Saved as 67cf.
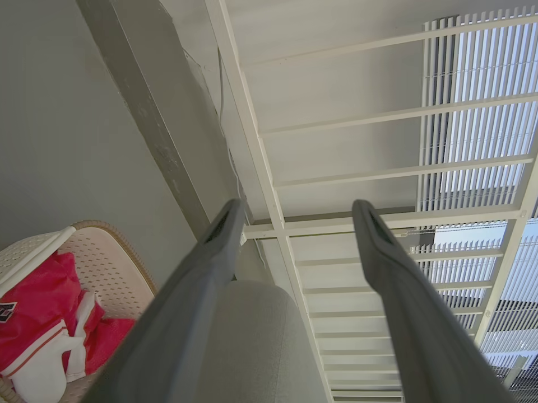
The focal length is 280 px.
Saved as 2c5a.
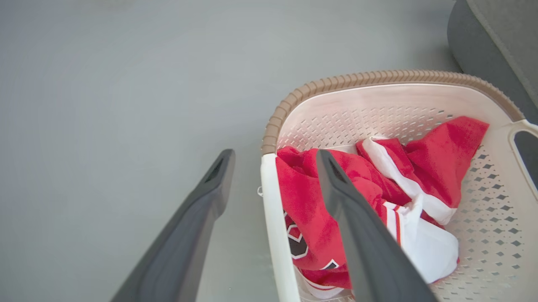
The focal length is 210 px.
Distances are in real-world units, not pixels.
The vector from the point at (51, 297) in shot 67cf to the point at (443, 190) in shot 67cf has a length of 1.060 m.
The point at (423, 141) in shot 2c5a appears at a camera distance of 0.218 m.
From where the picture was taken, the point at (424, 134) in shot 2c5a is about 0.232 m away.
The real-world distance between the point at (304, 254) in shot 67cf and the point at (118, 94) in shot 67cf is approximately 1.003 m.
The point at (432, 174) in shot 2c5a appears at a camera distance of 0.208 m.
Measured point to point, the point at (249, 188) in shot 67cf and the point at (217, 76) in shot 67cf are 0.433 m apart.
